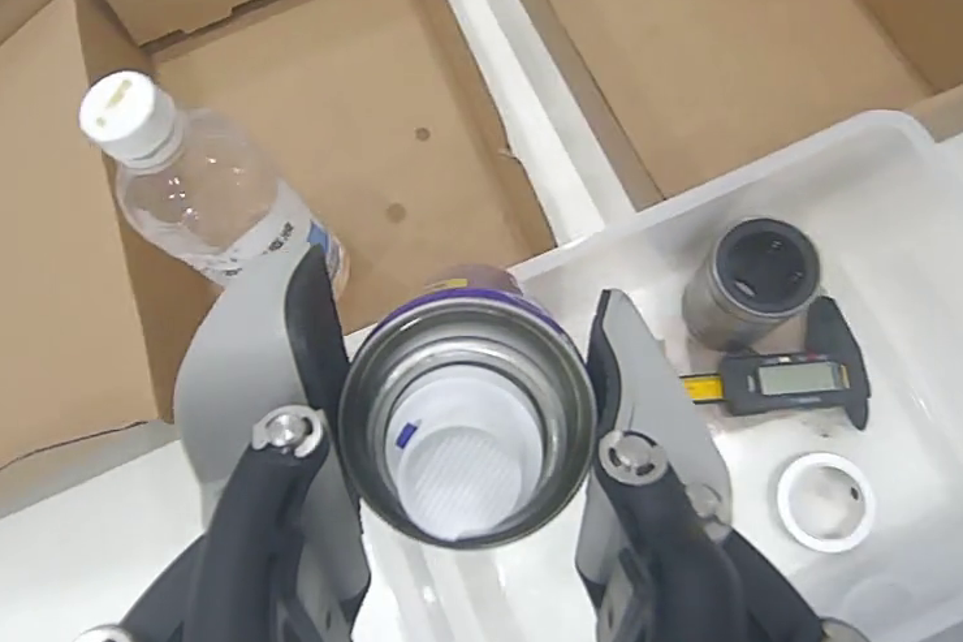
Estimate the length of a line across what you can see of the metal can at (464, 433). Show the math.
Real size ~ 4.4 cm
Opposite edges: (445, 547), (490, 290)
Apparent size = sqrt((490 - 445)**2 + (547 - 290)**2) = 261 px
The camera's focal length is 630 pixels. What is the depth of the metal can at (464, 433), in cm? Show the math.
Depth = focal length * real size / apparent size = 630 * 4.4 / 261 = 10.6 cm
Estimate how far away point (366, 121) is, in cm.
41.6
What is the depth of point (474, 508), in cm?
10.1
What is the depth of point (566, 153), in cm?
39.5
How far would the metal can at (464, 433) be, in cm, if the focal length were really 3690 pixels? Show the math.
Depth = focal length * real size / apparent size = 3690 * 4.4 / 261 = 62.2 cm
